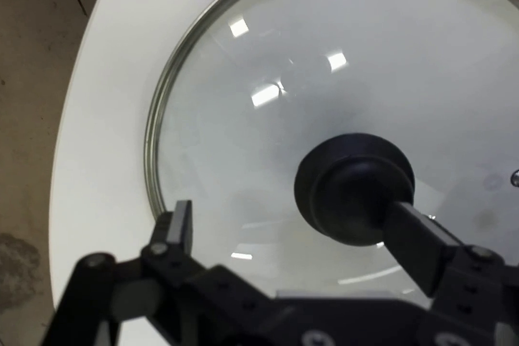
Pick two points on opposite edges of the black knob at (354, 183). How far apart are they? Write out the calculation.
Real size ≈ 5.8 cm
Opposite edges: (317, 230), (389, 141)
Size in the image = √((389 − 317)² + (230 − 141)²) = 114 px
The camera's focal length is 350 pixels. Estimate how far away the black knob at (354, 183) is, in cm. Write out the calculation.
Depth = focal length × real size ÷ size in the image = 350 × 5.8 ÷ 114 = 17.8 cm
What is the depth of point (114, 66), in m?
0.23
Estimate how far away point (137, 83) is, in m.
0.23
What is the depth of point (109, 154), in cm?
25.1
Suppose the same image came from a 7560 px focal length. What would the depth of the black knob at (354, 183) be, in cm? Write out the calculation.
Depth = focal length × real size ÷ size in the image = 7560 × 5.8 ÷ 114 = 384.6 cm
